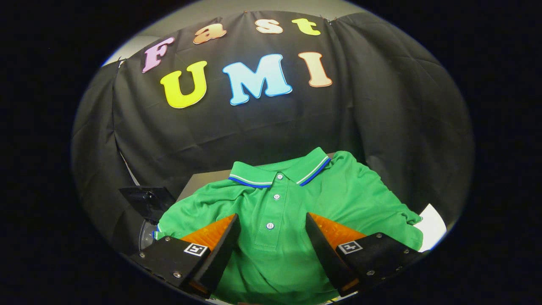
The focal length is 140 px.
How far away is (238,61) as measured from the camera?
57.3cm

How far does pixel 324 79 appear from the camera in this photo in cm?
65.2

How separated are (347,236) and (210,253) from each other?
4.23 inches

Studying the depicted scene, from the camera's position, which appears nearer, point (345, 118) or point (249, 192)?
point (249, 192)

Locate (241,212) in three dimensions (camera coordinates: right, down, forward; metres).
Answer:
(-0.047, 0.089, 0.183)

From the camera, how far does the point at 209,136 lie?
2.435ft

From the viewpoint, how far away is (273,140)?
797 millimetres

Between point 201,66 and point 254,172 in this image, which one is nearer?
point 254,172

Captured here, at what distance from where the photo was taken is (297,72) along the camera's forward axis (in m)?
0.628

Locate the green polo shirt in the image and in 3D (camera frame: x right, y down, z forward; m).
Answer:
(292,203), at (0.026, 0.076, 0.191)

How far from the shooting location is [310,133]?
796 millimetres

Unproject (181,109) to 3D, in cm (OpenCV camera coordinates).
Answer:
(-54.9, -33.3, 63.6)

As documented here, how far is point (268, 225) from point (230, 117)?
0.709 meters

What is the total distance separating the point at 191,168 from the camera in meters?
0.779

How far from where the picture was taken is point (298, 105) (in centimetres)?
71.6

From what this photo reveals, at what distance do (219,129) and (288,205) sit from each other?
0.700 metres

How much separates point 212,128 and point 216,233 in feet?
2.475

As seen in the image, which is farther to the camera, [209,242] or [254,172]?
[254,172]
